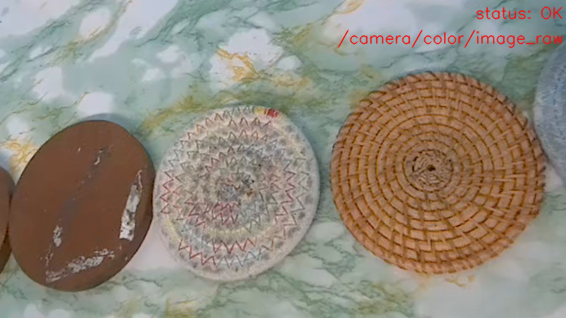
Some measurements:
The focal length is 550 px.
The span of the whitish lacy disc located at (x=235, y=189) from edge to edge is 10.1 cm.
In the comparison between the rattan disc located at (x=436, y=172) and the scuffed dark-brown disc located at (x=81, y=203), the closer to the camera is the rattan disc.
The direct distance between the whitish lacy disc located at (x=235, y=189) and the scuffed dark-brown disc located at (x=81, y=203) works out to 10.6 cm.
